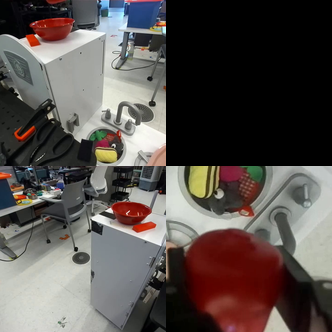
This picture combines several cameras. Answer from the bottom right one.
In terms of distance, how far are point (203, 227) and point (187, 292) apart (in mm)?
594

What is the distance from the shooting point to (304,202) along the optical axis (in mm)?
692

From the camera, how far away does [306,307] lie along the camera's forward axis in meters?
0.139

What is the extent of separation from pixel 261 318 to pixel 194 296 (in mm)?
27

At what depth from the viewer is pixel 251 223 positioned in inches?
27.86

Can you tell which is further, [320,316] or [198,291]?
[198,291]

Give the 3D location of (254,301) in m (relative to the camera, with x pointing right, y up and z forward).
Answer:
(0.002, -0.020, 0.146)

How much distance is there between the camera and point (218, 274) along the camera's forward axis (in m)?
0.145

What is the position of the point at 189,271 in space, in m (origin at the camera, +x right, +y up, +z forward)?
(-0.024, -0.009, 0.147)

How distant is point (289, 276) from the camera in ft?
0.497

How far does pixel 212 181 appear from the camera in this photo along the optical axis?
2.149 feet

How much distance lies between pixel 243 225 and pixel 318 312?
59.7 cm

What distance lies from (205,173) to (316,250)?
1.783ft

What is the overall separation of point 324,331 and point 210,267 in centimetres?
5.2

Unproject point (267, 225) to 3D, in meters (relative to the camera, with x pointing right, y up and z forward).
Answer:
(0.031, 0.044, 0.705)

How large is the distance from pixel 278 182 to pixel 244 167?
0.065 meters

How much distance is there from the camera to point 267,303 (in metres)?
0.150

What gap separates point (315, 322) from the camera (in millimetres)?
124

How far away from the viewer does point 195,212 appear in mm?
697
